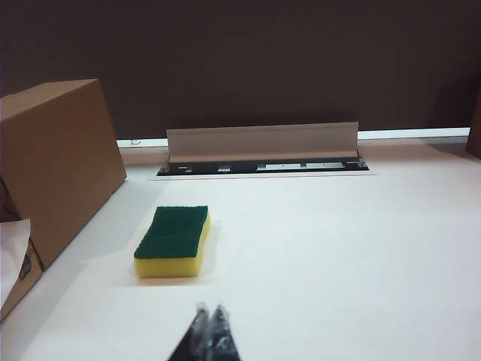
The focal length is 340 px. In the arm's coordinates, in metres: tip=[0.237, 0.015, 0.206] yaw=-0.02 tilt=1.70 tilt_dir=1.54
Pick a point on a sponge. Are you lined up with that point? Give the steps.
Sponge: pixel (169, 251)
Where the gripper would land if lowered straight down: below the image
Gap right in the image ≈ -0.087 m
Gap up in the image ≈ 0.236 m
Image right, in the arm's axes = (cos(yaw), sin(yaw)) = (cos(-0.02), sin(-0.02)) = (1.000, -0.020)
Image up, in the arm's axes = (-sin(yaw), cos(yaw)) = (0.020, 1.000)
Move = gap right · image right + gap up · image up = -0.087 · (1.000, -0.020) + 0.236 · (0.020, 1.000) = (-0.082, 0.238) m
New position = tip + move = (0.237, 0.015) + (-0.082, 0.238) = (0.155, 0.253) m
Distance to move = √((-0.082)² + 0.238²) = 0.252 m
Lined up (within 0.02 m)? 0.252 ≥ 0.02, so no
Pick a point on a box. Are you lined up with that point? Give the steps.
Box: pixel (62, 167)
Where the gripper would land if lowered straight down: below the image
Gap right in the image ≈ -0.232 m
Gap up in the image ≈ 0.324 m
Image right, in the arm's axes = (cos(yaw), sin(yaw)) = (cos(-0.02), sin(-0.02)) = (1.000, -0.020)
Image up, in the arm's axes = (-sin(yaw), cos(yaw)) = (0.020, 1.000)
Move = gap right · image right + gap up · image up = -0.232 · (1.000, -0.020) + 0.324 · (0.020, 1.000) = (-0.226, 0.329) m
New position = tip + move = (0.237, 0.015) + (-0.226, 0.329) = (0.011, 0.344) m
Distance to move = √((-0.226)² + 0.329²) = 0.399 m
Lined up (within 0.02 m)? 0.399 ≥ 0.02, so no
